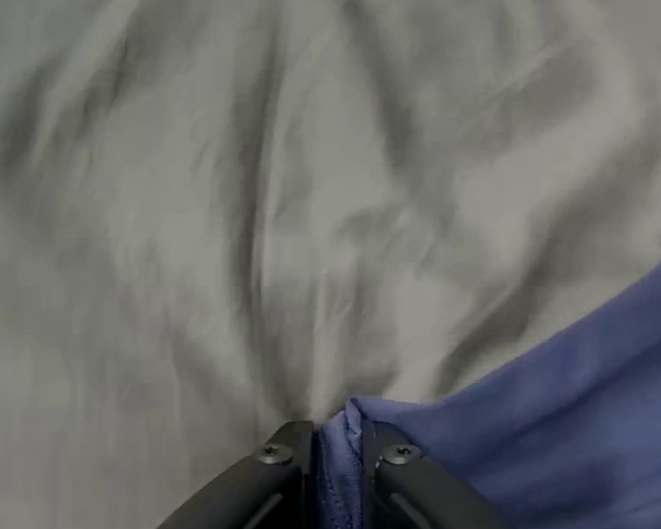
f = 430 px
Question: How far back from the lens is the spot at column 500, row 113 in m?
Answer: 0.140

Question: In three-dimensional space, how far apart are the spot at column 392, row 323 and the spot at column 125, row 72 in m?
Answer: 0.116

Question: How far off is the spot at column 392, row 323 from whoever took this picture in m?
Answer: 0.119

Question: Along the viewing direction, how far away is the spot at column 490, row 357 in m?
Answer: 0.120

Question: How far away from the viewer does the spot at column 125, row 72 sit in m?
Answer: 0.121

